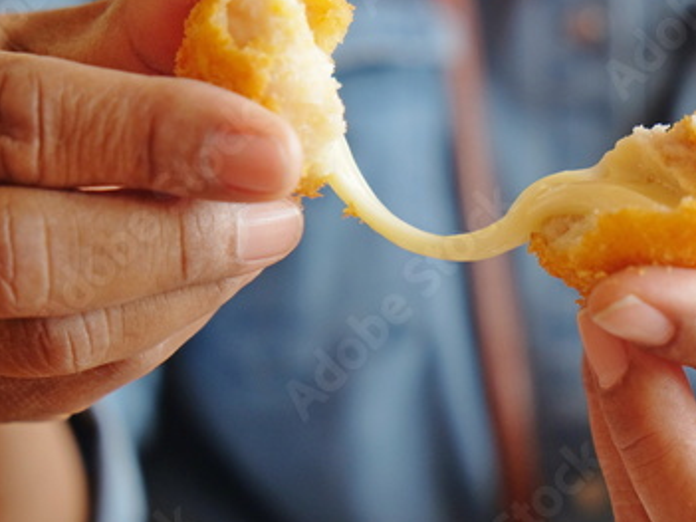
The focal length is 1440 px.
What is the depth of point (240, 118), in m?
0.20
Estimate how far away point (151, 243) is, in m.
0.21
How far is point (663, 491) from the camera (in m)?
0.23
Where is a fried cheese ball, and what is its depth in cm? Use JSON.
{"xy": [669, 205], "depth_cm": 22.2}
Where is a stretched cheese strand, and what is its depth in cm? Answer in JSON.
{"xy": [488, 237], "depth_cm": 23.3}
